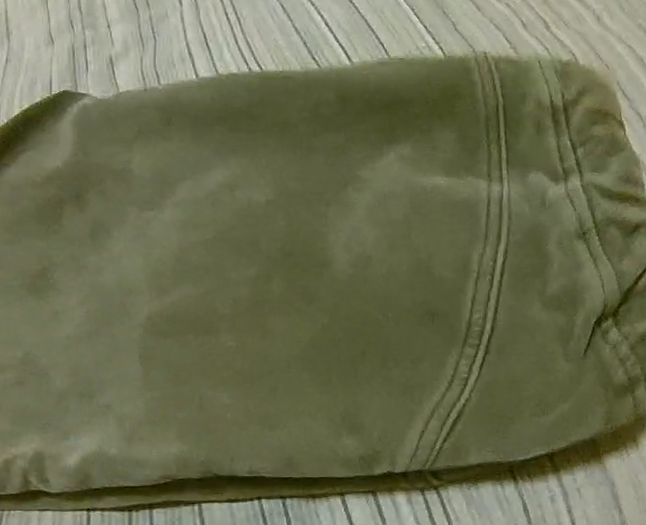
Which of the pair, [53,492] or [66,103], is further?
[66,103]

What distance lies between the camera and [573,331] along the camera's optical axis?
24.0 centimetres

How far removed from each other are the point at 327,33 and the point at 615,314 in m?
0.26

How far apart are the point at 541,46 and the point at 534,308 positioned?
21.2 centimetres

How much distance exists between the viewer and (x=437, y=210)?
0.28m

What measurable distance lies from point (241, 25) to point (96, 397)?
0.915ft

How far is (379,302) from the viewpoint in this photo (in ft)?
0.89

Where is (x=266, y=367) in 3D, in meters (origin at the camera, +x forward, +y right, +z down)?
(0.261, -0.024, 0.044)

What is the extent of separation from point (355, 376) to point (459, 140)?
12.6 centimetres

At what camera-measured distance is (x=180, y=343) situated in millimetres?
272

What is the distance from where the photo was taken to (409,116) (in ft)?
1.00

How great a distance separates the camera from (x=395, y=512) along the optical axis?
0.24m

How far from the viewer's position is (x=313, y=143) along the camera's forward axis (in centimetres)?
31.1

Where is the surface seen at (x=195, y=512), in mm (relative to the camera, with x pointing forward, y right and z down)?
(243, -52, 104)

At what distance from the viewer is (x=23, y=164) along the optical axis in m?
0.34

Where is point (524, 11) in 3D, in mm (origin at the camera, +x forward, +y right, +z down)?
(402, 143, -180)

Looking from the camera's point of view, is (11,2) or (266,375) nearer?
(266,375)

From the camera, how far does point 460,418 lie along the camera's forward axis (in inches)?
9.52

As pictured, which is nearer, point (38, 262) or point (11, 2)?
point (38, 262)

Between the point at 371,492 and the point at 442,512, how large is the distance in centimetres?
3.2

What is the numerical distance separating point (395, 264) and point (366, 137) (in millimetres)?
71
